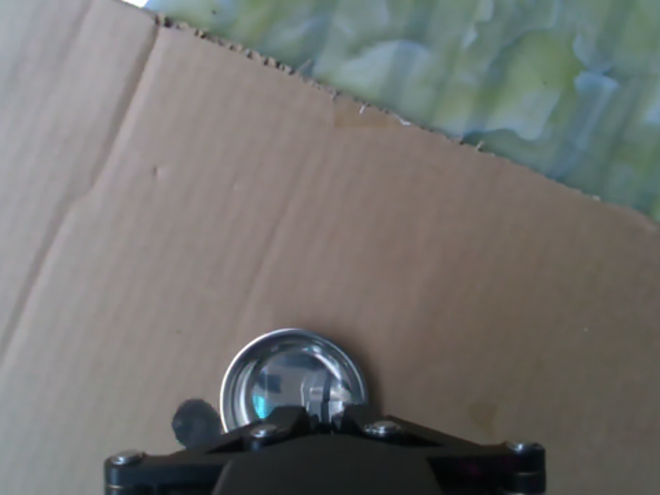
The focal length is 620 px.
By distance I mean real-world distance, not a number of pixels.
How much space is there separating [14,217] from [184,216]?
72 millimetres

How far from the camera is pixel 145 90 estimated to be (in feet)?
0.863

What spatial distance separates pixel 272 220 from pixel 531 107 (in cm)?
12.2

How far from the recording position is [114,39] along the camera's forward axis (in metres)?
0.262

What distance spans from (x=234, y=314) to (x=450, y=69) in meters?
0.140

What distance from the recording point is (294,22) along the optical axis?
26.7cm

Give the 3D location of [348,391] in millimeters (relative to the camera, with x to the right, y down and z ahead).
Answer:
(8, 60, 258)

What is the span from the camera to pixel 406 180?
10.38 inches

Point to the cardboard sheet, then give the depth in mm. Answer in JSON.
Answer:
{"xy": [304, 206], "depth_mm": 264}

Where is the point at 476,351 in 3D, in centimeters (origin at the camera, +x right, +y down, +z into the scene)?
(6.3, 4.4, 26.6)

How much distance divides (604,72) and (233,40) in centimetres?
16.0

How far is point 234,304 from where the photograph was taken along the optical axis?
0.874 feet

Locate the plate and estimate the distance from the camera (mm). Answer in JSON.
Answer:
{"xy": [293, 389], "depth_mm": 255}

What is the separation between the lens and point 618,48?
0.872 feet

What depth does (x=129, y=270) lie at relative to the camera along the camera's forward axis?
0.876ft

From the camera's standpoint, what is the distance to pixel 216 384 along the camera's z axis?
26.8 centimetres
